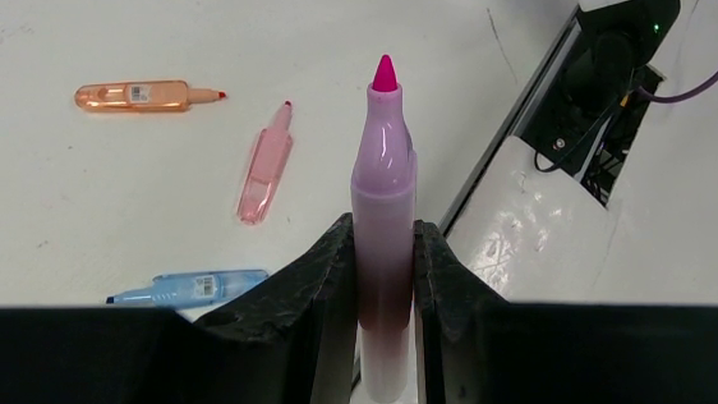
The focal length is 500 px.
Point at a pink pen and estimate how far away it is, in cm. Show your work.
Location: (383, 180)
Edge pixels: (354, 229), (412, 229)
Apparent span = 412 - 354 = 58 px
Actual span ~ 1.3 cm
Depth = focal length * actual span / apparent span = 500 * 1.3 / 58 = 11.2 cm
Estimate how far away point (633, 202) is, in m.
0.54
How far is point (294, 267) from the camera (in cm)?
10.0
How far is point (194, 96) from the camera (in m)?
0.43
